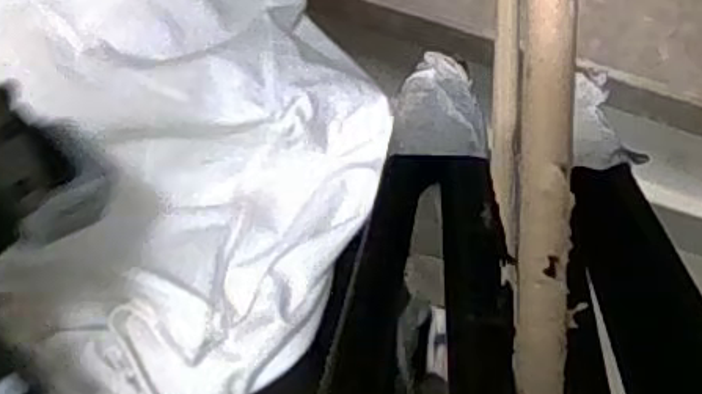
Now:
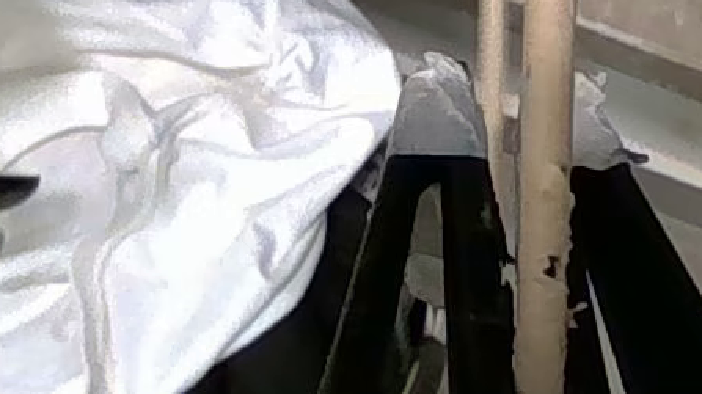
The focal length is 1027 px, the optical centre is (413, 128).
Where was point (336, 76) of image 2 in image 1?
[336, 127]
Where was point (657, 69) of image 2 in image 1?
[646, 103]
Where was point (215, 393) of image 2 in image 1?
out of view
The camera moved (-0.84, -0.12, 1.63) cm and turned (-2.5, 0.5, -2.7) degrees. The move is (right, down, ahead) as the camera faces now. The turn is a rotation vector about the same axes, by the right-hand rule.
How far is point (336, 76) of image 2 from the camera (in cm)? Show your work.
Same point in image 1: (336, 127)
Lens distortion: small
Without the rotation = (336, 127) rotated by (2.5, -0.5, 2.7) degrees = (328, 78)
Shift in x = 328 - 336 = -8 px, too small to triangulate
Depth ≈ 52.3 cm
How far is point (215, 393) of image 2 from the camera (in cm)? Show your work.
Same point in image 1: out of view, so can't triangulate
Depth ≈ 48.7 cm
